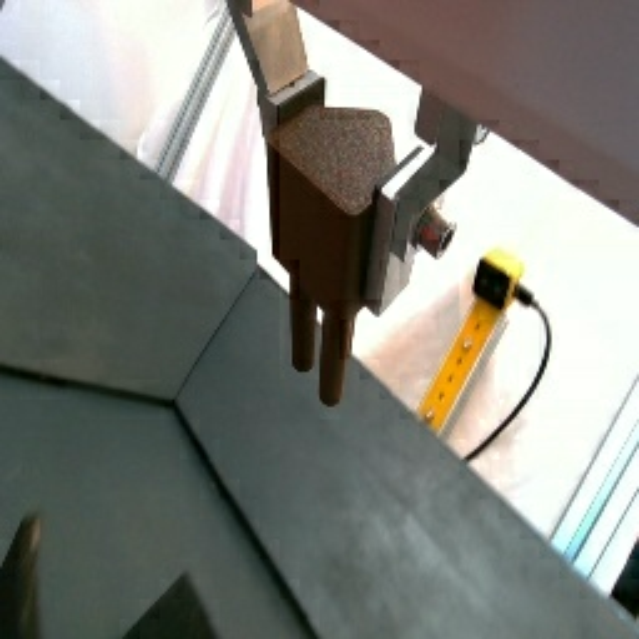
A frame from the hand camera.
Is the spot at [303, 190] farther from the camera than the spot at [61, 525]? Answer: No.
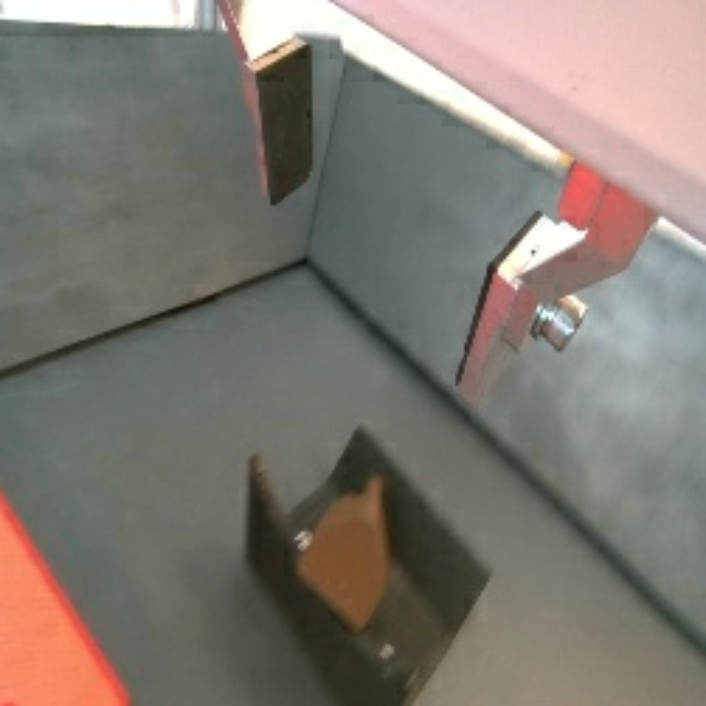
Is the spot at [549, 358] farther from the camera than the spot at [319, 493]? Answer: Yes.
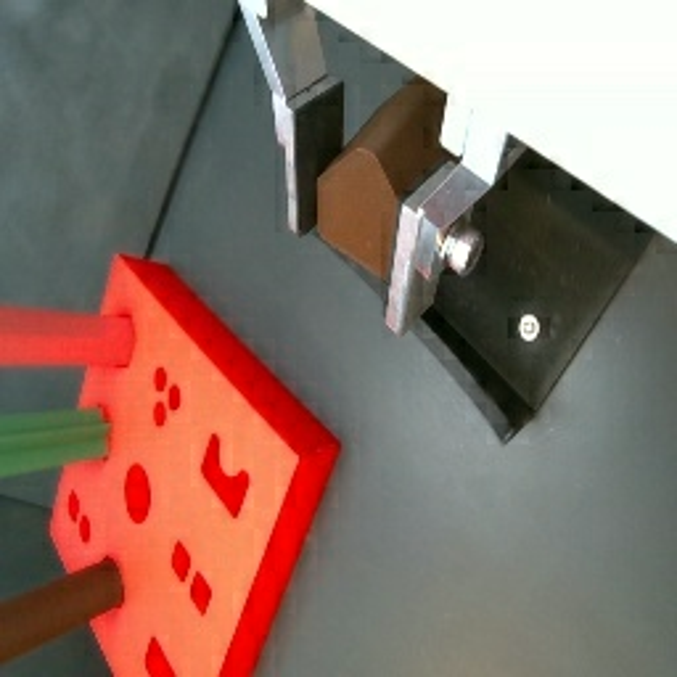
Is the spot at [101, 445] farther from the camera than the spot at [257, 405]? Answer: Yes.
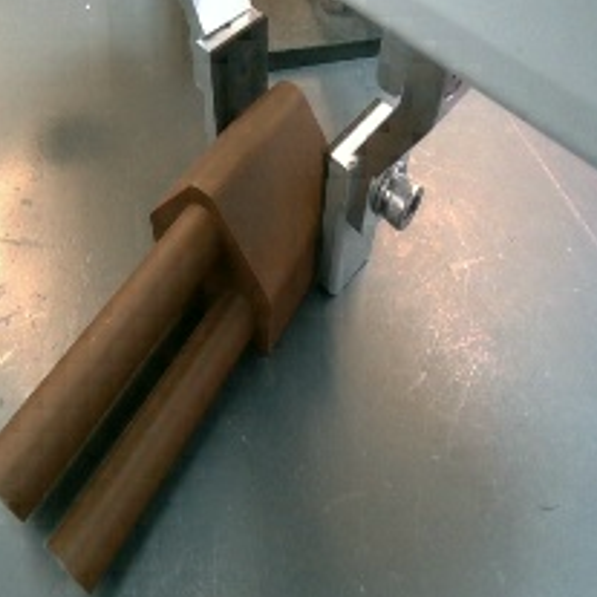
Is the spot at [595, 572] farther from the camera than the spot at [442, 125]? Answer: No.
